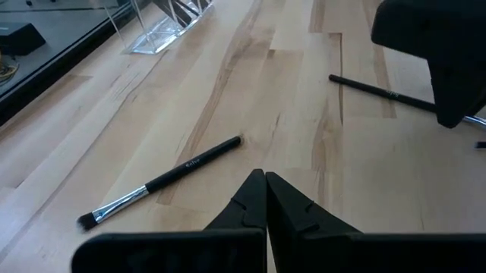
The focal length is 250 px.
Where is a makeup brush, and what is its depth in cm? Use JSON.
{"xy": [89, 220], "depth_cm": 17.4}
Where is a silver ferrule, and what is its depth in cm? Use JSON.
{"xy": [108, 209], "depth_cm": 18.0}
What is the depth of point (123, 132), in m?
0.240
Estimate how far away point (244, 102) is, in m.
0.246
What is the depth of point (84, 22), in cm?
289.0
